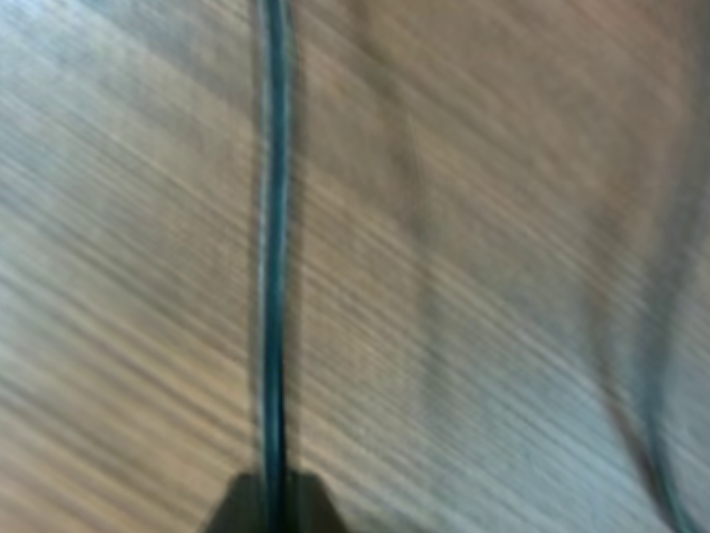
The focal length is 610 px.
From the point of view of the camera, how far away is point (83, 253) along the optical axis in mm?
126

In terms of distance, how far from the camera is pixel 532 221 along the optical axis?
0.138 meters

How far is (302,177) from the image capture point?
0.130 metres

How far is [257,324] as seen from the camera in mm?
133

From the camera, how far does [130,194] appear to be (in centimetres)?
12.6

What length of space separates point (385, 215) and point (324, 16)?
0.141 feet

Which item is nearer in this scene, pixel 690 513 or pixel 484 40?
pixel 484 40

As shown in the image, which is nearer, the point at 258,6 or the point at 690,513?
the point at 258,6

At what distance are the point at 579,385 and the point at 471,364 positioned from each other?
25 mm

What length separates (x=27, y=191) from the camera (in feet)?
0.403

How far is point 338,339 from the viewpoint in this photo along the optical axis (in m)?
0.136

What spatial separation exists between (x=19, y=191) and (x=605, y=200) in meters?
0.126

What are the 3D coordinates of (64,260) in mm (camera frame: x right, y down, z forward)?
(-63, -1, 126)

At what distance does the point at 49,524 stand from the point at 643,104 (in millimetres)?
161

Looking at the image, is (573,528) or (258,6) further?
(573,528)

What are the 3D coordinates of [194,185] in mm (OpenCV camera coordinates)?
(-34, -17, 127)

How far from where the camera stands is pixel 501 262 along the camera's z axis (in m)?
0.138

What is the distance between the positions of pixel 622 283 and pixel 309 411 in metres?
0.075

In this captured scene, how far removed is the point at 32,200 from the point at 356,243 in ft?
0.230

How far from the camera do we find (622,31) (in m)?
0.135

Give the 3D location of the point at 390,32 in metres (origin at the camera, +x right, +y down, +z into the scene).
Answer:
(0.007, -0.048, 0.129)
